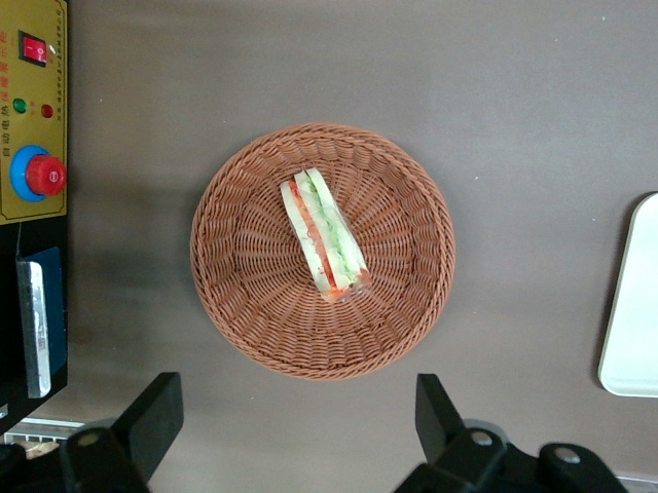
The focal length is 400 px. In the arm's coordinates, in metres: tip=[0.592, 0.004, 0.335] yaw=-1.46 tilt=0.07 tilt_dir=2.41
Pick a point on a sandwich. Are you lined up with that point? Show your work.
Sandwich: pixel (324, 236)
Where the gripper would land: (330, 252)
Offset right in the image ≈ -0.006 m
Offset up in the image ≈ 0.015 m
Image right, in the arm's axes = (cos(yaw), sin(yaw)) = (cos(-1.46), sin(-1.46)) = (0.111, -0.994)
Image up, in the arm's axes = (-sin(yaw), cos(yaw)) = (0.994, 0.111)
Move = offset right × image right + offset up × image up = -0.006 × (0.111, -0.994) + 0.015 × (0.994, 0.111) = (0.014, 0.008) m
Goal = tip + move = (0.592, 0.004) + (0.014, 0.008) = (0.606, 0.012) m
Distance to move = √(0.014² + 0.008²) = 0.016 m
Lined up (within 0.02 m)? 0.016 < 0.02, so yes
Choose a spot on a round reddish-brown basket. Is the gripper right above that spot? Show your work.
Round reddish-brown basket: pixel (236, 297)
Where the gripper would land: (330, 252)
Offset right in the image ≈ -0.118 m
Offset up in the image ≈ -0.069 m
Image right, in the arm's axes = (cos(yaw), sin(yaw)) = (cos(-1.46), sin(-1.46)) = (0.111, -0.994)
Image up, in the arm's axes = (-sin(yaw), cos(yaw)) = (0.994, 0.111)
Move = offset right × image right + offset up × image up = -0.118 × (0.111, -0.994) + (-0.069) × (0.994, 0.111) = (-0.082, 0.110) m
Goal = tip + move = (0.592, 0.004) + (-0.082, 0.110) = (0.510, 0.114) m
Distance to move = √((-0.082)² + 0.110²) = 0.137 m
Lined up (within 0.02 m)? 0.137 ≥ 0.02, so no
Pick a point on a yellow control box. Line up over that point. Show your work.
Yellow control box: pixel (32, 113)
Where the gripper would land: (330, 252)
Offset right in the image ≈ -0.301 m
Offset up in the image ≈ 0.143 m
Image right, in the arm's axes = (cos(yaw), sin(yaw)) = (cos(-1.46), sin(-1.46)) = (0.111, -0.994)
Image up, in the arm's axes = (-sin(yaw), cos(yaw)) = (0.994, 0.111)
Move = offset right × image right + offset up × image up = -0.301 × (0.111, -0.994) + 0.143 × (0.994, 0.111) = (0.109, 0.315) m
Goal = tip + move = (0.592, 0.004) + (0.109, 0.315) = (0.701, 0.319) m
Distance to move = √(0.109² + 0.315²) = 0.333 m
Lined up before moving (within 0.02 m)? 0.333 ≥ 0.02, so no
